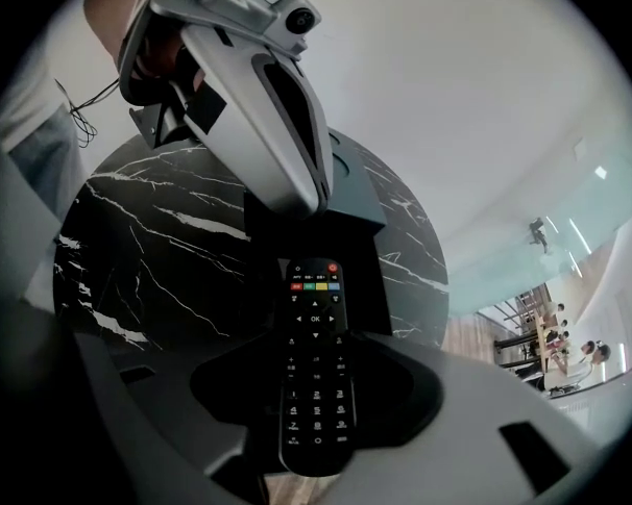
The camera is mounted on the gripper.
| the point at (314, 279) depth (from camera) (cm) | 10.7 |
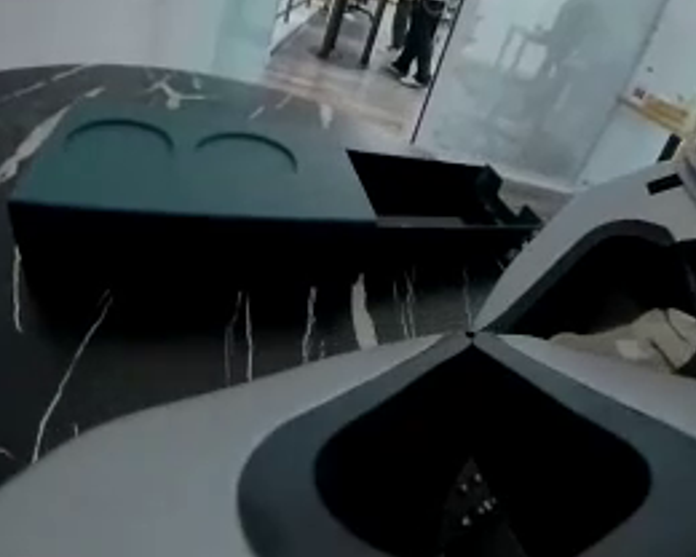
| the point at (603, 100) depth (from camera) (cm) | 185.0 |
